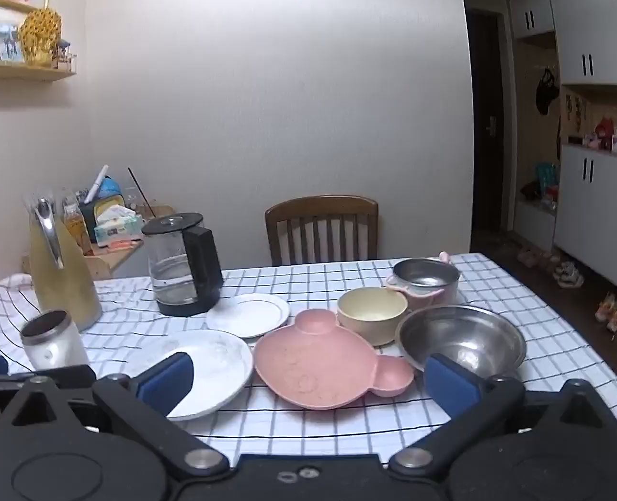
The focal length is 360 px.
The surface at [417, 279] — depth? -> 65.9 cm
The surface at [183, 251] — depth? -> 64.4 cm
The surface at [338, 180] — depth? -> 143.8 cm
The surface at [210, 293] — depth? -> 63.4 cm
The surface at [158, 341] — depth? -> 57.4 cm
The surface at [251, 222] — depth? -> 148.7 cm
